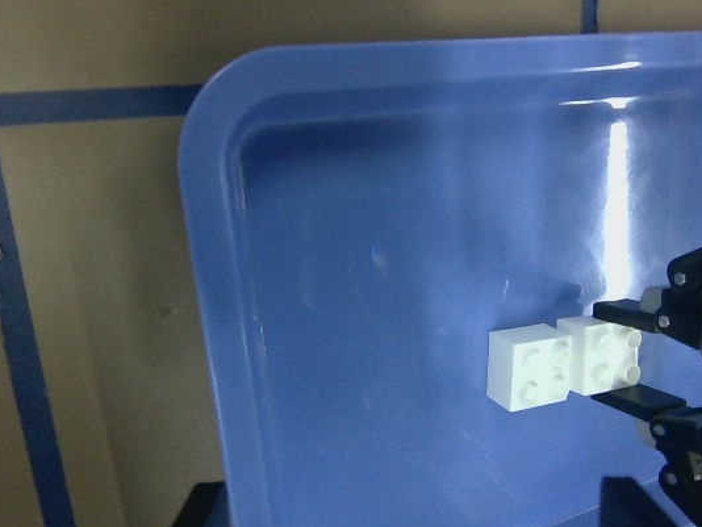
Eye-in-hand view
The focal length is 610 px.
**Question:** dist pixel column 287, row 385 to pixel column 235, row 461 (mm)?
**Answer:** Around 43 mm.

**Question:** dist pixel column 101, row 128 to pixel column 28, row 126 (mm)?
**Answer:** Around 21 mm.

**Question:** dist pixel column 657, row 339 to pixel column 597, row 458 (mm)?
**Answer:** Around 72 mm.

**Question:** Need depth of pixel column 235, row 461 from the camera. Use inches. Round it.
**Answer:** Around 8 in.

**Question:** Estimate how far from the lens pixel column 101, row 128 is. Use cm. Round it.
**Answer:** Around 20 cm.

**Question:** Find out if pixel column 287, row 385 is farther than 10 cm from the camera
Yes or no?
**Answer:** Yes.

